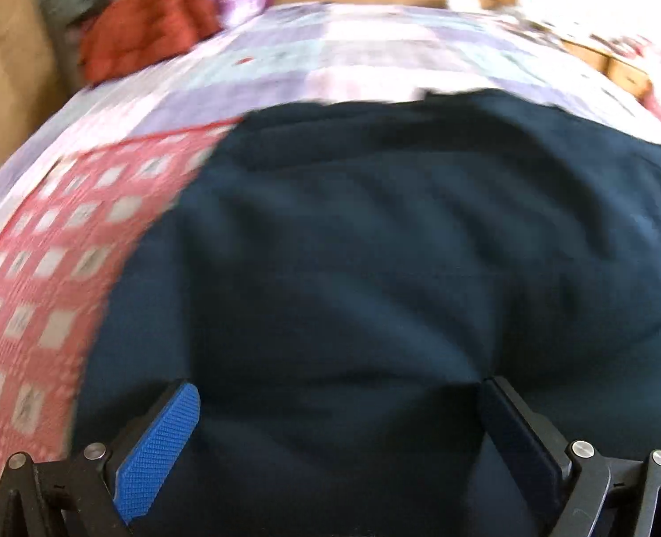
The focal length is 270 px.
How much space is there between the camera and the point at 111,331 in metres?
0.11

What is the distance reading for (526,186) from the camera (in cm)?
12.5

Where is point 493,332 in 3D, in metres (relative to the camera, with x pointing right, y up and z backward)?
(0.067, -0.026, -0.104)

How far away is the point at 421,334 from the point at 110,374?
138 mm

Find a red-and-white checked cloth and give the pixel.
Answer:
(51, 269)

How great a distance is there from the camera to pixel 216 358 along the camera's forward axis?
4.33 inches

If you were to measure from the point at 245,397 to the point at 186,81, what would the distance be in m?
0.55

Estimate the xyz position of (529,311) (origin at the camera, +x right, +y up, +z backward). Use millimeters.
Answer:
(85, -18, -103)

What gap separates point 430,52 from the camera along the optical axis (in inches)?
17.97

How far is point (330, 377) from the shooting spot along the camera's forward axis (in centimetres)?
10.2

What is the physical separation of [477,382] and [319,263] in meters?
0.08

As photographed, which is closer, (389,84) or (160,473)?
(160,473)

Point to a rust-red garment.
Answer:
[148, 29]

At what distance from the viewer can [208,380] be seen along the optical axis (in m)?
0.11

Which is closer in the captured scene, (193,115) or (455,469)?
(455,469)

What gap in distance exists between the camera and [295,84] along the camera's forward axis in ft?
1.14

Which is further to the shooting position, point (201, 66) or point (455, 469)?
point (201, 66)

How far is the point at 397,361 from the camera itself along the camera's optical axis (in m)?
0.10

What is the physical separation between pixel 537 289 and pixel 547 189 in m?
0.06

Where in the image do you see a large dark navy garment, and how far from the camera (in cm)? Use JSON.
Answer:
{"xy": [383, 246], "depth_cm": 12.0}
